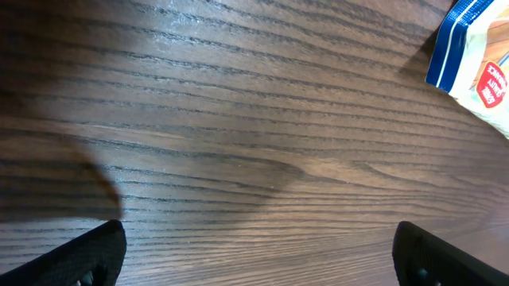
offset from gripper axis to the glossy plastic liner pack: right by 11.5 centimeters, up by 6.8 centimeters
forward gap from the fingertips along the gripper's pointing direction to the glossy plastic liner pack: 7.3 centimeters
